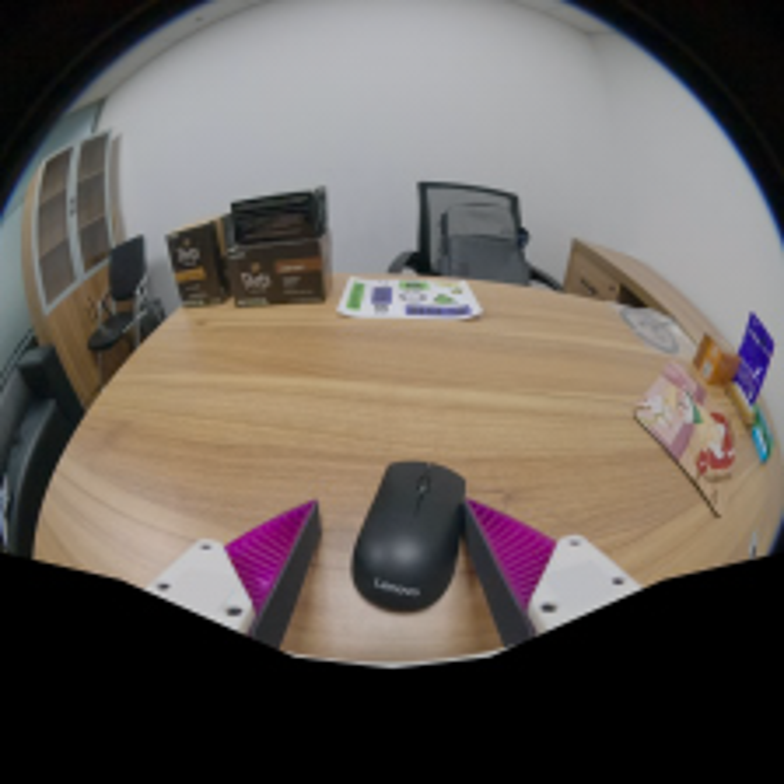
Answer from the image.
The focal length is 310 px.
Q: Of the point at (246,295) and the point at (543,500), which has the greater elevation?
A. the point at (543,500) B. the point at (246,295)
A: B
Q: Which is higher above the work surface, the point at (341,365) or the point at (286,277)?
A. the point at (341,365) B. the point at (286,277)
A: B
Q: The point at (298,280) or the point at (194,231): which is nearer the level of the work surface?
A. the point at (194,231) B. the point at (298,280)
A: B
